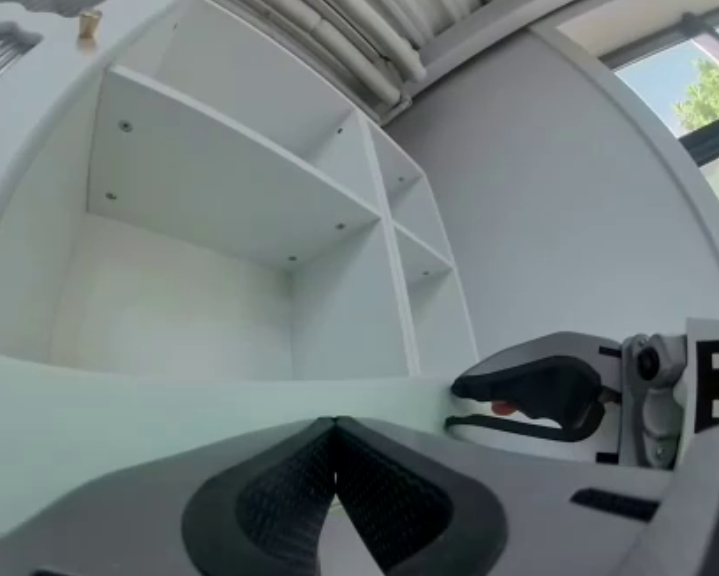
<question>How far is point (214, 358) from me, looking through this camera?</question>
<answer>~0.378 m</answer>
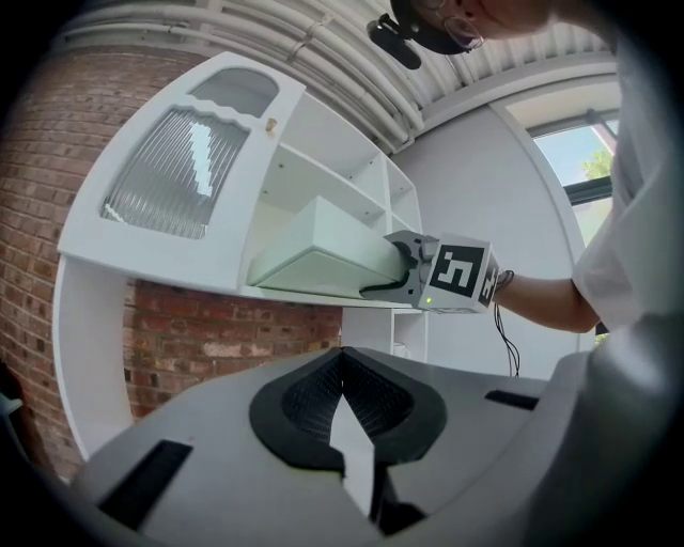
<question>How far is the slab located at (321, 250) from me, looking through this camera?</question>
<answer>~0.142 m</answer>
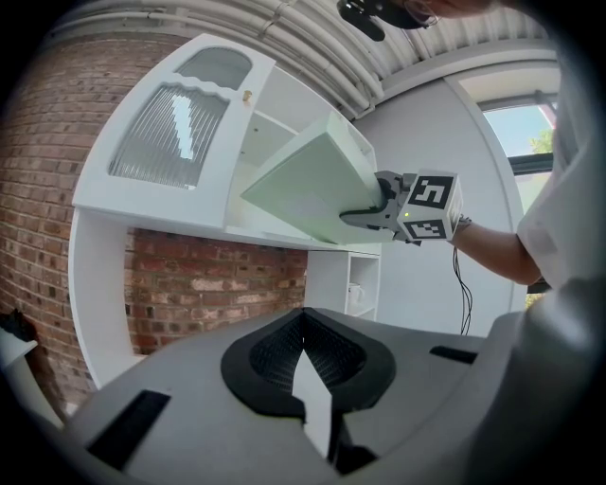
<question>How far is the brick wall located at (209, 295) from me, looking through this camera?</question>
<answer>~0.480 m</answer>
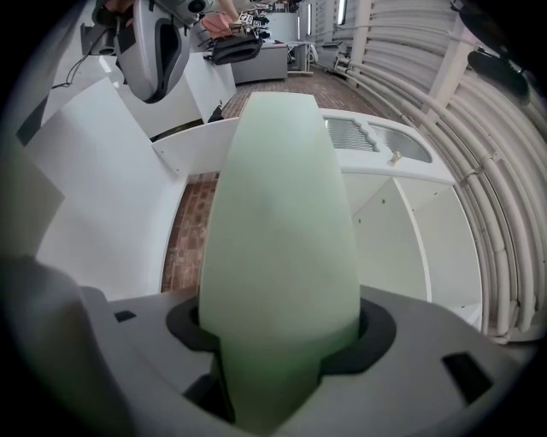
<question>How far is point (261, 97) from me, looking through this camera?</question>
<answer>~0.101 m</answer>
